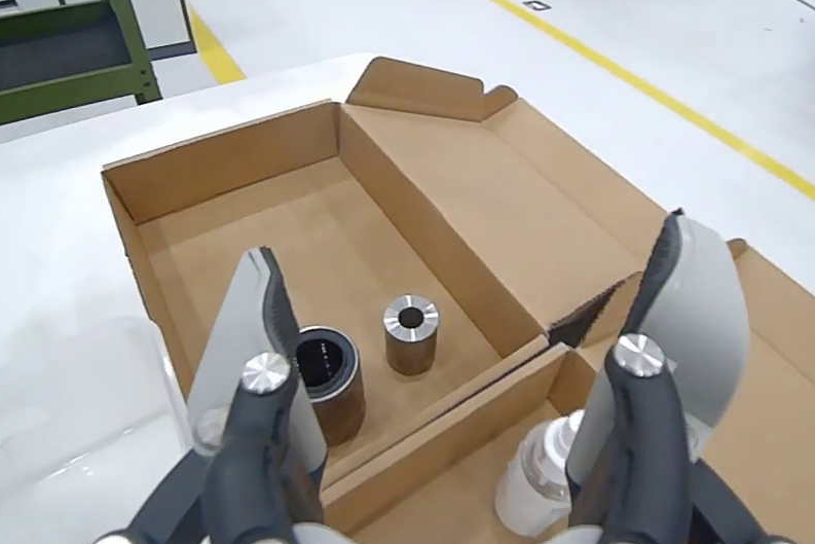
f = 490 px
How long is the silver bushing @ (412, 334)? Roughly is fine. -> 61 mm
Depth estimate for the silver bushing @ (412, 334), please. Roughly is fine. -> 337 mm
How wide does the silver bushing @ (412, 334) measure? Roughly is fine. -> 35 mm
nearer the camera? the small white bottle @ (538, 480) or the dark linear bearing @ (331, 383) -> the small white bottle
